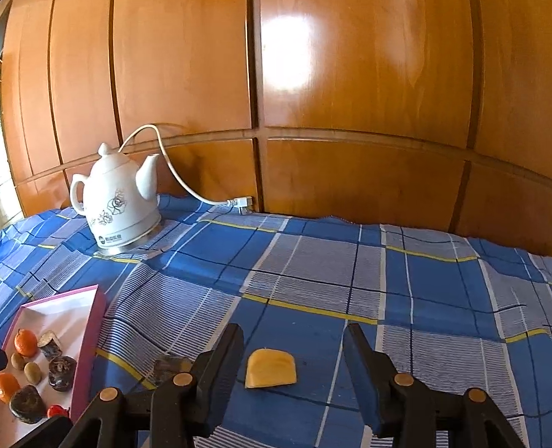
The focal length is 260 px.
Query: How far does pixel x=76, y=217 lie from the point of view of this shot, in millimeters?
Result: approximately 631 millimeters
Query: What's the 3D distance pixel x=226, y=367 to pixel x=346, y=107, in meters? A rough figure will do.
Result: approximately 0.42 meters
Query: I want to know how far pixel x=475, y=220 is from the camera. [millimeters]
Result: approximately 397 millimeters
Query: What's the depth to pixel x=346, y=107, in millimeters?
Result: approximately 396 millimeters
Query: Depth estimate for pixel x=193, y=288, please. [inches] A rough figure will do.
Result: approximately 13 inches
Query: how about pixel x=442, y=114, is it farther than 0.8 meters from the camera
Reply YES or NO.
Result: NO
